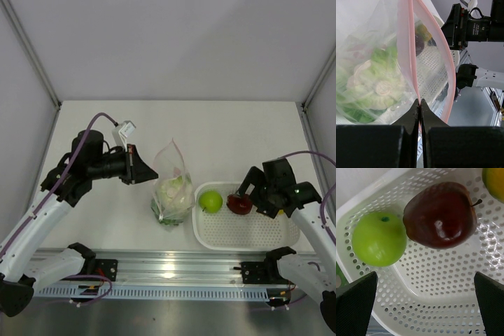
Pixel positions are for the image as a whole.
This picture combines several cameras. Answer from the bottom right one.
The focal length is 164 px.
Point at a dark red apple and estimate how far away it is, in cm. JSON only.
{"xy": [440, 214], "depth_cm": 16.6}
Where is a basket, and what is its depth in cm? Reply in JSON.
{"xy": [436, 285], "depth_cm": 30.2}
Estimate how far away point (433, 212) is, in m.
0.169
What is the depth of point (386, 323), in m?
0.288
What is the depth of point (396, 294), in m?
0.320
